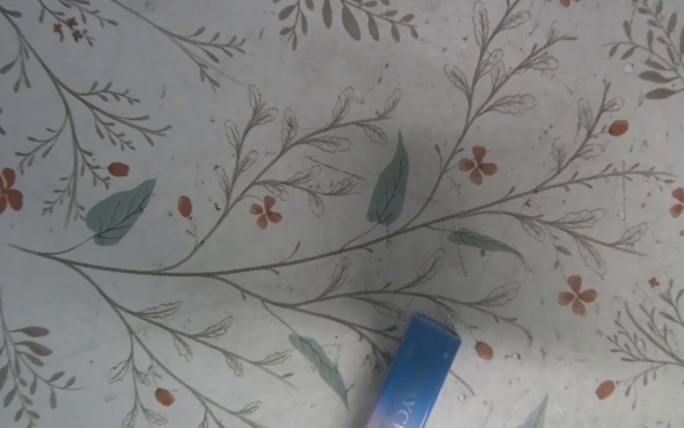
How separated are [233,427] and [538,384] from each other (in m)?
0.122

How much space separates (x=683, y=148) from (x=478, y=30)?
0.305ft

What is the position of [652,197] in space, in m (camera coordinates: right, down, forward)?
(0.123, -0.007, 0.142)

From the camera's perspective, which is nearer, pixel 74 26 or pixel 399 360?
pixel 399 360

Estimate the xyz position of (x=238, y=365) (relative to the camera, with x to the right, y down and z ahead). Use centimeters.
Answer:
(-3.9, 5.7, 17.1)

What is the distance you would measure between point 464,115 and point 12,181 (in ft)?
0.610

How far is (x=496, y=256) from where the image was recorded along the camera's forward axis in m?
0.153

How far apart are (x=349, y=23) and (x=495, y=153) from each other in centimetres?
7.8

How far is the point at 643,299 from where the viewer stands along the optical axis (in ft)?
0.457

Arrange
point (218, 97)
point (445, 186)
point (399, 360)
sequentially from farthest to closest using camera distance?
point (218, 97) → point (445, 186) → point (399, 360)

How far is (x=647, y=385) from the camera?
0.446 feet

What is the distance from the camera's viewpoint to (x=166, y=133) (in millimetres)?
185

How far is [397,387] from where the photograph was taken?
5.44 inches

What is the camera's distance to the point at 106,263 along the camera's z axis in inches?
7.31

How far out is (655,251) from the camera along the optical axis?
140mm

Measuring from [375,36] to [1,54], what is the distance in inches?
6.09

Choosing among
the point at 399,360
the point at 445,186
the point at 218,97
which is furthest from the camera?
the point at 218,97

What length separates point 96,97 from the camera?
7.58 inches

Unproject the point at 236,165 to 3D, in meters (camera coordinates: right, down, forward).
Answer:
(-0.040, -0.018, 0.178)

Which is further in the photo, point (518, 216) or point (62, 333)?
point (62, 333)

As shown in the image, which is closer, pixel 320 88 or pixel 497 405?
pixel 497 405

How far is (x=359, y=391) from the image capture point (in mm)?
160

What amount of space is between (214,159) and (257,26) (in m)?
0.054
